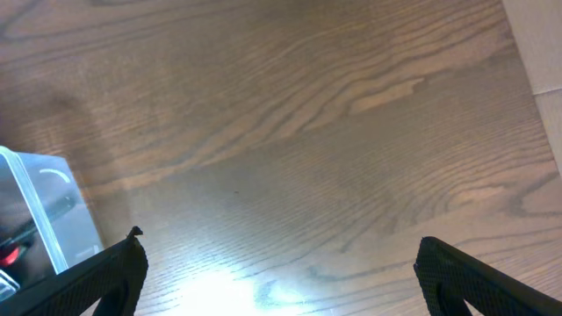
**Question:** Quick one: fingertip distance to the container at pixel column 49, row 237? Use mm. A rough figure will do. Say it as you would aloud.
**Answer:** Two hundred ninety-eight millimetres.

